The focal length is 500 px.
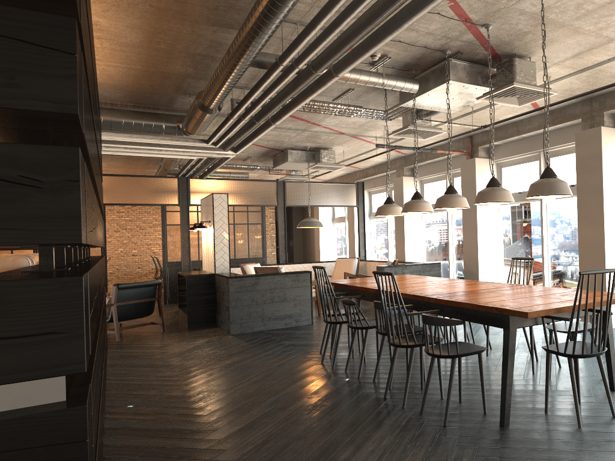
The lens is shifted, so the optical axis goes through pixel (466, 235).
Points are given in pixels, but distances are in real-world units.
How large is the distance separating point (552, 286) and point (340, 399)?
4781 millimetres

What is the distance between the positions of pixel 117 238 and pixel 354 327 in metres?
12.4

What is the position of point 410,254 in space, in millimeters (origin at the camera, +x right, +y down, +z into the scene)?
(-1245, 433, 11228)

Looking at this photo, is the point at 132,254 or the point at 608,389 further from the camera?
the point at 132,254

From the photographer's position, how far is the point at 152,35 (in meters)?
4.29

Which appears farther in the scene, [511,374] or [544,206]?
[544,206]

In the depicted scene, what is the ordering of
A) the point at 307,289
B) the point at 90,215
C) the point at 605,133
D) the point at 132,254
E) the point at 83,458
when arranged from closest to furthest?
the point at 83,458 → the point at 90,215 → the point at 605,133 → the point at 307,289 → the point at 132,254

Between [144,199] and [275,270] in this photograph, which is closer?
[275,270]

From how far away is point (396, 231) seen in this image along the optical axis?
452 inches

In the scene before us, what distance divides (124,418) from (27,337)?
288 centimetres

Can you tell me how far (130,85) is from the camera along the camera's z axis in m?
5.60

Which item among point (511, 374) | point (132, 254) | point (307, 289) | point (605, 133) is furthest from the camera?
point (132, 254)

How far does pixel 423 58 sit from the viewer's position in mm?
5068

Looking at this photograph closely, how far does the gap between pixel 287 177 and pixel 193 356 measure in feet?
20.1

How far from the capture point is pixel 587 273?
10.6 ft

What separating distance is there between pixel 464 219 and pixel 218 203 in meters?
4.12

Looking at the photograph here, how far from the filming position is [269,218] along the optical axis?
16.0m

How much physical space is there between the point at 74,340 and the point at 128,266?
14.8m

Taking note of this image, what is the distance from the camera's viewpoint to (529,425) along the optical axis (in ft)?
11.0

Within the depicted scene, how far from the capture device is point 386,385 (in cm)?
404

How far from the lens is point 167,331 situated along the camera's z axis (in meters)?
7.58

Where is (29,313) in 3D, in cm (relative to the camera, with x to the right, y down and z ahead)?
(-124, 22, 142)

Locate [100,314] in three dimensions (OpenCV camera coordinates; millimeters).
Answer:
(-2602, 561, 3560)
